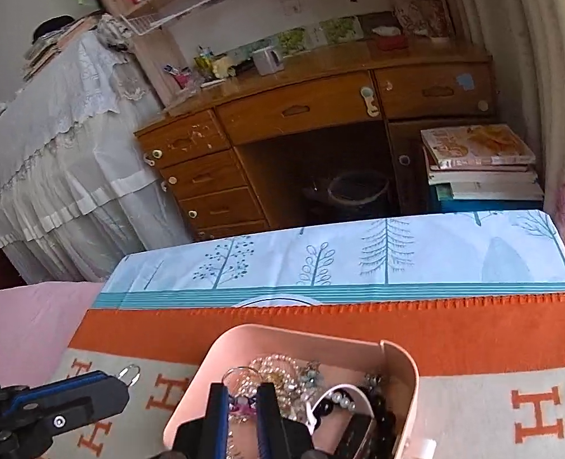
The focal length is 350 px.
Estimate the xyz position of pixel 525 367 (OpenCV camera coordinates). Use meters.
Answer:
(0.204, 0.096, 0.211)

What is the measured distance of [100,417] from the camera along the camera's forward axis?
0.12m

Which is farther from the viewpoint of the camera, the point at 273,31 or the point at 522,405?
the point at 273,31

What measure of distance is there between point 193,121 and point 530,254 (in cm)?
101.6

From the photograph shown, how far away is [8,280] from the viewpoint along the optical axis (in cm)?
237.6

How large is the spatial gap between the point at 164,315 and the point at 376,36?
1301 mm

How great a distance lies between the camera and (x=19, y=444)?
69 millimetres

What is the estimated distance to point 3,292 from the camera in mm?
1049

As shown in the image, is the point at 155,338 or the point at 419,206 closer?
the point at 155,338

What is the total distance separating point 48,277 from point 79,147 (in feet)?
3.54

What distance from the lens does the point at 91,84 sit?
1.11 metres

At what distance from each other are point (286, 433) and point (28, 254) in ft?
7.46

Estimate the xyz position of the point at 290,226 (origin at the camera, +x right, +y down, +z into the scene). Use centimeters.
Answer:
(3.4, -1.4, 141.9)

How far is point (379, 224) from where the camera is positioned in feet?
1.33

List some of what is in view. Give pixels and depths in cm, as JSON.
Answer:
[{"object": "tray", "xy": [402, 366], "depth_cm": 22.3}, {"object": "pink stone", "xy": [243, 410], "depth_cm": 25.9}]

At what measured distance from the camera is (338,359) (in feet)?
0.86

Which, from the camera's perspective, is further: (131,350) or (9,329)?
(9,329)

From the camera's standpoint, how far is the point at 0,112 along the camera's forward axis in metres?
1.42
